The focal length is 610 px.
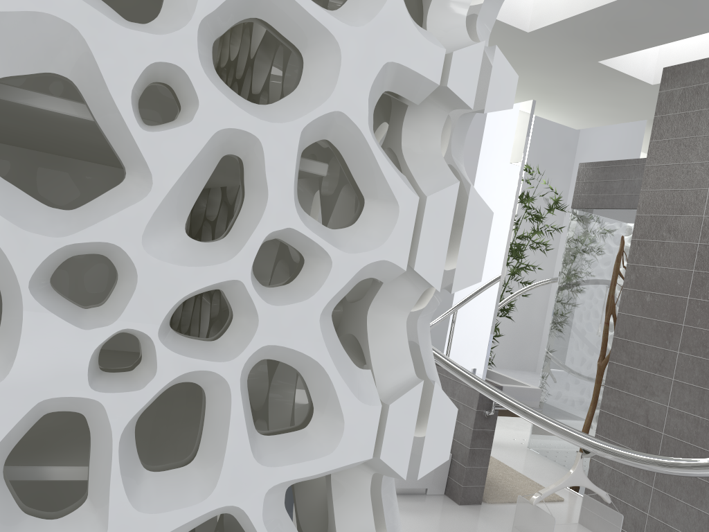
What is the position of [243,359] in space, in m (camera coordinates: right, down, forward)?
(-0.14, 0.12, 0.77)

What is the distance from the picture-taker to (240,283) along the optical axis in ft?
2.51

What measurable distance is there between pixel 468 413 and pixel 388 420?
3.59 meters

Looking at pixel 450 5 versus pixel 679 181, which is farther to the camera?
pixel 679 181

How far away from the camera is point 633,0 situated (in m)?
4.66

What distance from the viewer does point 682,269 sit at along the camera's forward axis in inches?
119

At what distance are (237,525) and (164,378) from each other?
0.86 meters

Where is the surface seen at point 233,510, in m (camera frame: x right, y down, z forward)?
(-0.16, 0.32, 0.81)

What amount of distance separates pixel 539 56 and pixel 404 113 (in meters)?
5.76

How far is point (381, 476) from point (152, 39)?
778 millimetres

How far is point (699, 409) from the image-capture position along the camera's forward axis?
2.83 meters

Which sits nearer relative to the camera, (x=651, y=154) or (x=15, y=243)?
(x=15, y=243)

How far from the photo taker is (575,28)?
5.33 meters

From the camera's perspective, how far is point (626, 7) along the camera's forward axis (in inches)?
189

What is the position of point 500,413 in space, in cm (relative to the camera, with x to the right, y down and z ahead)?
(199, 202, 837)

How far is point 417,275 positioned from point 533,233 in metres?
8.00

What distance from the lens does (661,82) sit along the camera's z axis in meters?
3.29

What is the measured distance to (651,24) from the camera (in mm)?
5008

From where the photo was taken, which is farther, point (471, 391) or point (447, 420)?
point (471, 391)

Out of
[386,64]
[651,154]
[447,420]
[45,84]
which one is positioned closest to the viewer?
[386,64]

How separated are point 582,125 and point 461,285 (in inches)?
323

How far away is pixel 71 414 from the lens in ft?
3.42

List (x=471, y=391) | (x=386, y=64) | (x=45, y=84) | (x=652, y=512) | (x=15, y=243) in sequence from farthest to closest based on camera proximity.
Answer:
(x=471, y=391) → (x=652, y=512) → (x=45, y=84) → (x=386, y=64) → (x=15, y=243)
